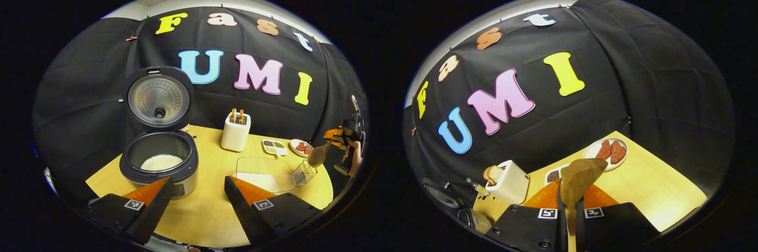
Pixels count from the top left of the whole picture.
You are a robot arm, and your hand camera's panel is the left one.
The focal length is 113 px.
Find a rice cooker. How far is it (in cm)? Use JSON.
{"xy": [159, 171], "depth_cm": 23.6}
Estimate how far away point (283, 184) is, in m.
0.317
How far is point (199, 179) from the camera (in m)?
0.383
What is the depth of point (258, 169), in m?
0.427
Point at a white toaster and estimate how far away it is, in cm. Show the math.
Position in the image: (235, 135)
Edges: (223, 129), (248, 134)
Size in pixels = √((248 - 223)² + (134 - 129)²) = 25 px
True size ≈ 12.1 cm
Depth = focal length · true size / size in pixels = 113 · 12.1 / 25 = 54.7 cm
